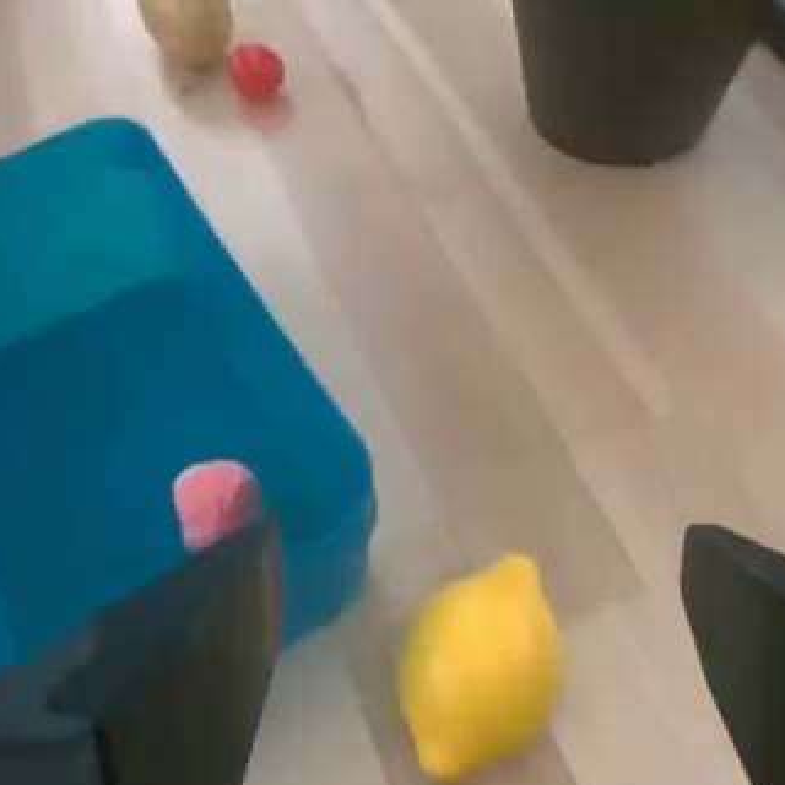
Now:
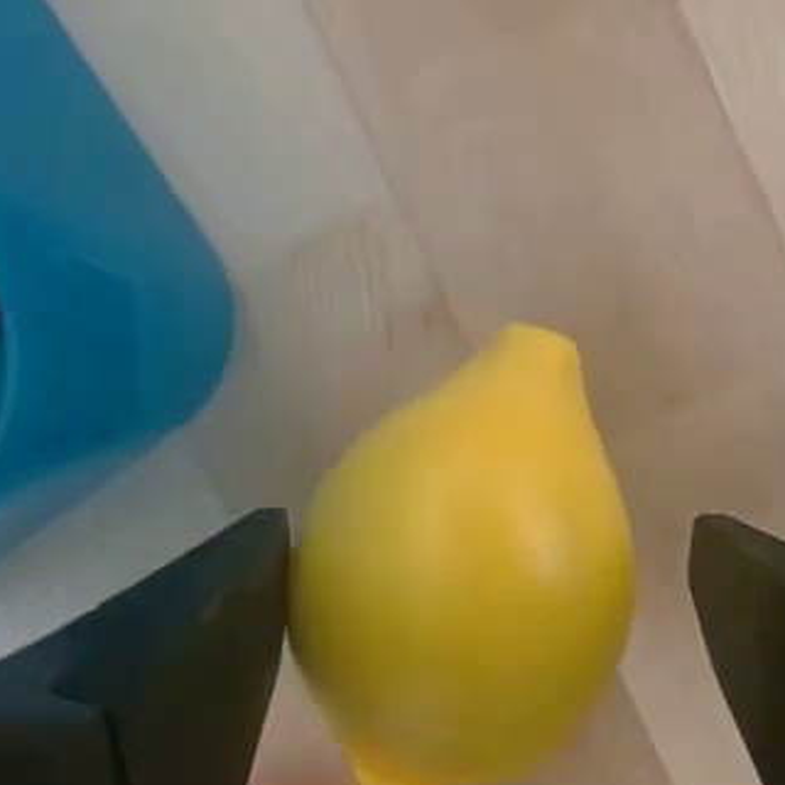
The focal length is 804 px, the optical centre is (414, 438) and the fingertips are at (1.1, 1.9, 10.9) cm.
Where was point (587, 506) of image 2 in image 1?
[543, 633]
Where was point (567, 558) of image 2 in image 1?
[534, 653]
